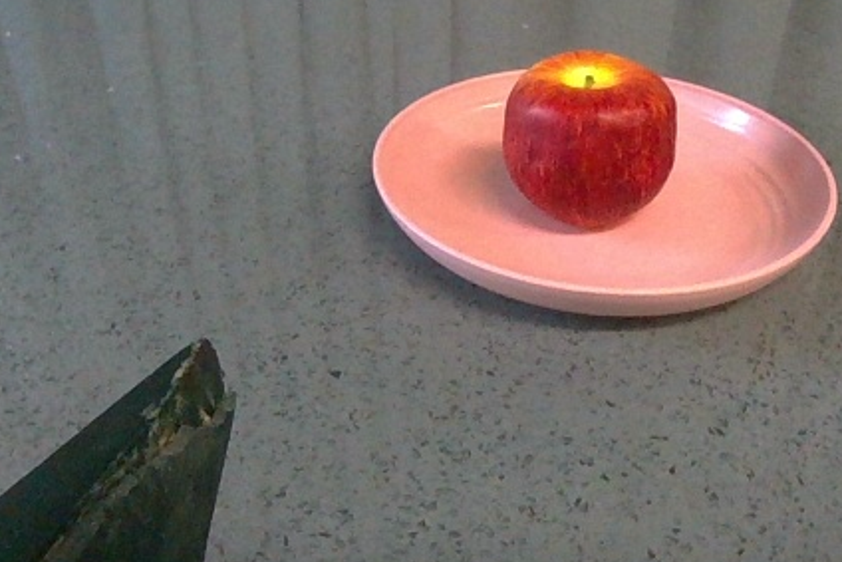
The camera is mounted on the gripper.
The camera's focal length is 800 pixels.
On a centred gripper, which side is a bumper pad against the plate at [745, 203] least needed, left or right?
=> left
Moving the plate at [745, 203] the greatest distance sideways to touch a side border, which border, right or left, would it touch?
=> left
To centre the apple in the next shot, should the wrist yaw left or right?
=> right
